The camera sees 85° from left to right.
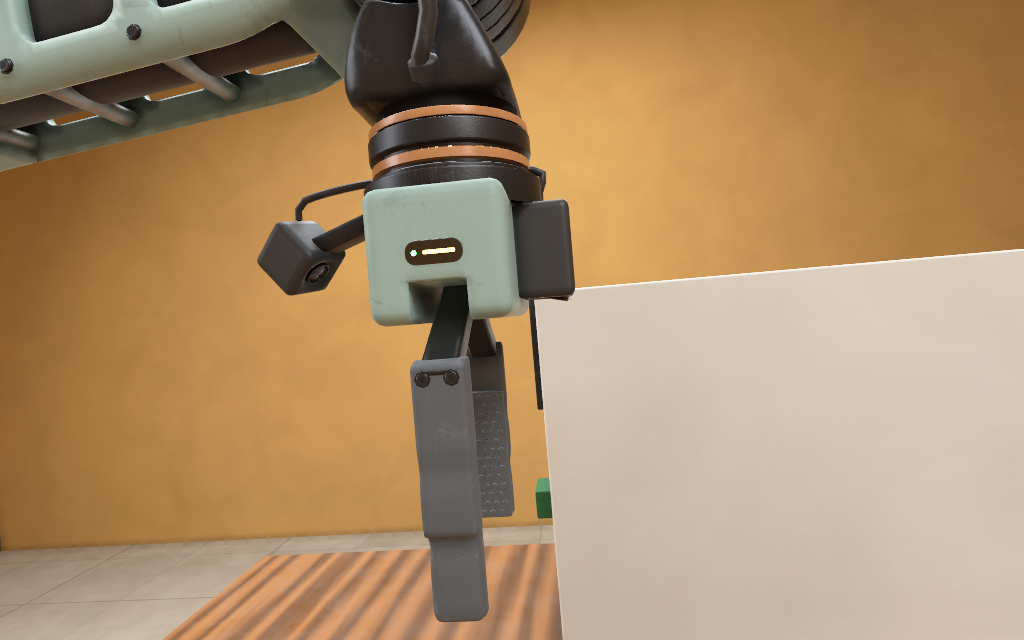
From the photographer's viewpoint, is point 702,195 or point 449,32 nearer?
point 449,32

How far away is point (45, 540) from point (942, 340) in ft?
15.26

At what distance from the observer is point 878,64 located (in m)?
2.98

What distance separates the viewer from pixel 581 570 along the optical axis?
0.48 meters

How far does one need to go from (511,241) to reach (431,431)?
7.0cm

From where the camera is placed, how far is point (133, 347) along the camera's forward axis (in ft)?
11.21

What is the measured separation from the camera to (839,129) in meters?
3.01

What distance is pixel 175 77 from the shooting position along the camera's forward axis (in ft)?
0.78

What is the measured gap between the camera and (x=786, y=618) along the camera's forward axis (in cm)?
46.7

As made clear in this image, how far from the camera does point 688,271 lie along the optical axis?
3.10m

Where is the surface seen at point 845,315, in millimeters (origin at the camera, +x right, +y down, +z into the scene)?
(272, -4, 459)

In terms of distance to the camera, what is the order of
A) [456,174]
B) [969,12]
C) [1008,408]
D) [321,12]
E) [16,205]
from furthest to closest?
[16,205] > [969,12] > [1008,408] > [321,12] > [456,174]

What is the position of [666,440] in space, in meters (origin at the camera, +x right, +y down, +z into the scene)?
(0.130, 0.102, 0.474)

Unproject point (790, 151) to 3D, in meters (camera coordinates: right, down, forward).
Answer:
(1.504, -0.910, 3.034)

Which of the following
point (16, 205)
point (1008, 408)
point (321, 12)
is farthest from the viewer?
point (16, 205)

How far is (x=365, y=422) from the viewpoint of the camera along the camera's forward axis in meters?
3.28

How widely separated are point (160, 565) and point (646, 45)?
3911 millimetres

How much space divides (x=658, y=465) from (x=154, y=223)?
12.370 feet

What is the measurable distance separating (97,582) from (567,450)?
3520 millimetres

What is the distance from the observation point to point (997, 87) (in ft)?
9.61

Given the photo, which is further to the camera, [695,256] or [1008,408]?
[695,256]

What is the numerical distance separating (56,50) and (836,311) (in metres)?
0.51

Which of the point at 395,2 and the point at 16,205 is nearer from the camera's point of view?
the point at 395,2
